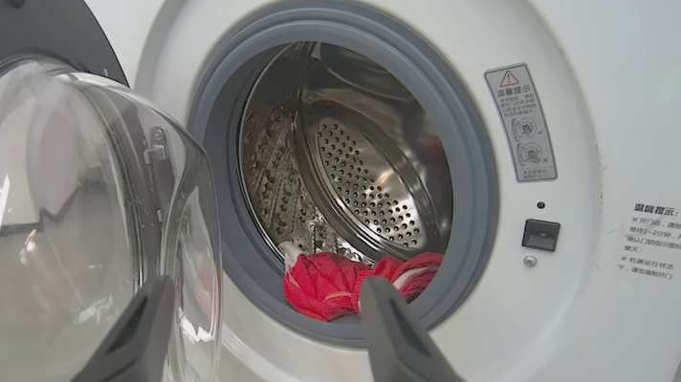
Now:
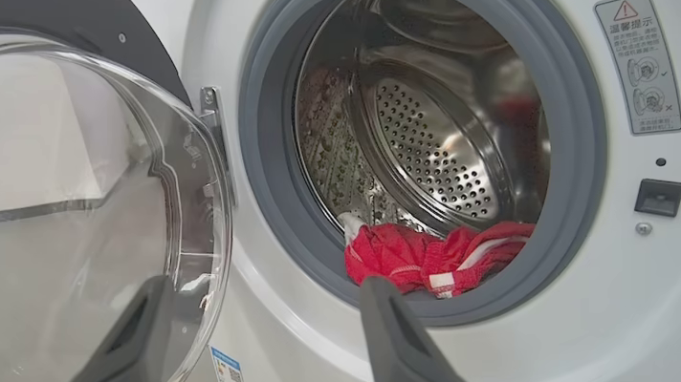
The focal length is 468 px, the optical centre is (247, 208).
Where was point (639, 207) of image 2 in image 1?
[525, 243]
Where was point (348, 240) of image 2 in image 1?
[287, 267]
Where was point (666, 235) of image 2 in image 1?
[547, 267]
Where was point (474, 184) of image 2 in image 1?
[405, 217]
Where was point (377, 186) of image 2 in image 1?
[318, 217]
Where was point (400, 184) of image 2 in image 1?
[339, 215]
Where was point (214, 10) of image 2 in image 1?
[165, 52]
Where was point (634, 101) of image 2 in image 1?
[518, 154]
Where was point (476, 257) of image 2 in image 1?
[400, 284]
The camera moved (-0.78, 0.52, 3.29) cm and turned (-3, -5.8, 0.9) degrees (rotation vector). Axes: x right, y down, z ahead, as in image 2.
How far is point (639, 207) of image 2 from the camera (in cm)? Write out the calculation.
Match in image 1: (525, 243)
Lens distortion: too large to triangulate
Depth ≈ 28.2 cm
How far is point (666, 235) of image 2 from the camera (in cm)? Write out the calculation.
Match in image 1: (547, 267)
Lens distortion: too large to triangulate
Depth ≈ 27.8 cm
